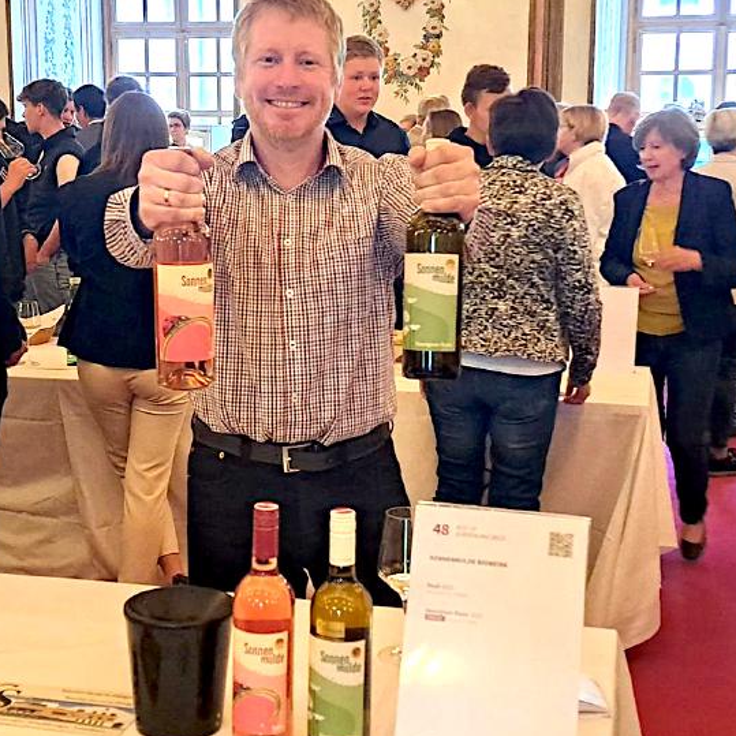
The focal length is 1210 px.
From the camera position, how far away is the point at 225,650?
4.07 feet

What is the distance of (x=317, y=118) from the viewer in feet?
5.75

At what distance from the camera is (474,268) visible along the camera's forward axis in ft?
9.64

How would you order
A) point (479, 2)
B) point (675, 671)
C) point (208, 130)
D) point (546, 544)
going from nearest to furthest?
point (546, 544) < point (675, 671) < point (479, 2) < point (208, 130)

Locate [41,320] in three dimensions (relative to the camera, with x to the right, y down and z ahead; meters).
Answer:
(-1.14, -0.17, 4.22)

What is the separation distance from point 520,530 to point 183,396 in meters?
2.20

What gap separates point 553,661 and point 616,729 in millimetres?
195

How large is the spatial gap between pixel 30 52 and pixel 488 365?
19.5ft

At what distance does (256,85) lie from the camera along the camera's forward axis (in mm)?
1723

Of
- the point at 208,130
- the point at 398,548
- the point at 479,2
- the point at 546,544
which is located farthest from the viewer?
the point at 208,130

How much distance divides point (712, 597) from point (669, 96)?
5.70 metres

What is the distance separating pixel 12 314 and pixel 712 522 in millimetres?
2740

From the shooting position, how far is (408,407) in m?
3.31

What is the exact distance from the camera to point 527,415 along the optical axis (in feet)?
9.98

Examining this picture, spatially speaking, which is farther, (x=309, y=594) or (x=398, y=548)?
(x=309, y=594)

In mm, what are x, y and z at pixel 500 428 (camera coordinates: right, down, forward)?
(336, 153, 3081)

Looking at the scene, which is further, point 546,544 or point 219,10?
point 219,10

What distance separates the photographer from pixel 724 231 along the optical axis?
3.78 meters

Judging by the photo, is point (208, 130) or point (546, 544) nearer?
point (546, 544)

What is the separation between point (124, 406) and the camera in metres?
3.30

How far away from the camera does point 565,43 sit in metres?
7.10

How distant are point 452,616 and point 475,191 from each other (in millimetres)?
587

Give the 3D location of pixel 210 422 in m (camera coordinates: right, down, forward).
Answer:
(-0.25, 0.09, 1.89)
